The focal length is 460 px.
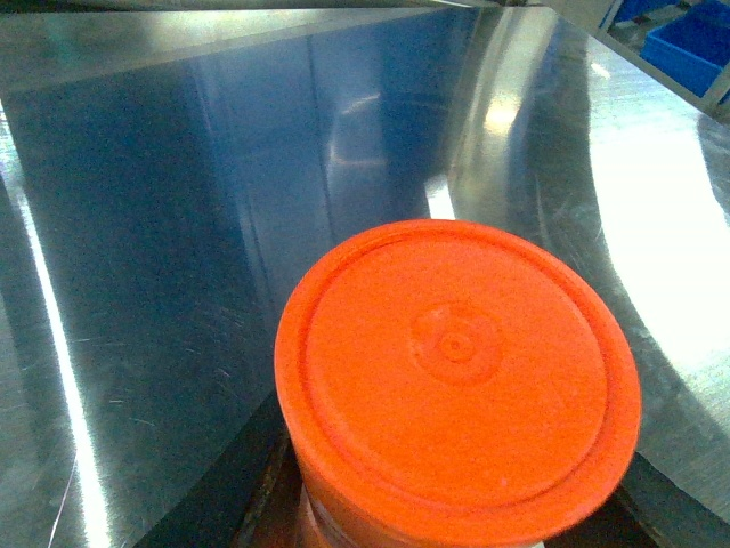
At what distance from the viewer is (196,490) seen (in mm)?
66

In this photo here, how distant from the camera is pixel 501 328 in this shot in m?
0.064

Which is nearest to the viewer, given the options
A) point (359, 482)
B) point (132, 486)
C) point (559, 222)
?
point (359, 482)

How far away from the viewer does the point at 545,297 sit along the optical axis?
6.7 centimetres

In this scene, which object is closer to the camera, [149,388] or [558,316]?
[558,316]

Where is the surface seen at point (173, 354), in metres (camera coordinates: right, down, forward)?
(-0.085, 0.030, 0.195)

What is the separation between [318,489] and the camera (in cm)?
6.1

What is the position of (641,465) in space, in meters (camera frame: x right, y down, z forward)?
(0.040, 0.027, 0.068)

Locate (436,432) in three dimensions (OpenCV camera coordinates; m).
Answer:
(0.008, 0.019, 0.059)

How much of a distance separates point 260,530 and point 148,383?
145 millimetres

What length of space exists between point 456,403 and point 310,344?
0.070ft

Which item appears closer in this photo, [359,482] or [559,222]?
[359,482]

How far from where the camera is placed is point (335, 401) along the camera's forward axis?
2.37 inches

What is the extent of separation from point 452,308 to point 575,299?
0.019m

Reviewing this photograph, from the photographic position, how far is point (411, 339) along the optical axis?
64 mm

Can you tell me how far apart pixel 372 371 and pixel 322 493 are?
0.017m

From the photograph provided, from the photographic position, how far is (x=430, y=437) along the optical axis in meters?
0.059

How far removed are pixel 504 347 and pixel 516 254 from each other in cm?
1.5

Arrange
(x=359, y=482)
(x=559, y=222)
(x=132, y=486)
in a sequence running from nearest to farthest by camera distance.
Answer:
(x=359, y=482) < (x=132, y=486) < (x=559, y=222)

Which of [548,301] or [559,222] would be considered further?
[559,222]

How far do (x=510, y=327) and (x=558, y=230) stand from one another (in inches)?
8.70

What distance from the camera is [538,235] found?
26.1 centimetres

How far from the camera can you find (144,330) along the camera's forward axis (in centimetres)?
20.2
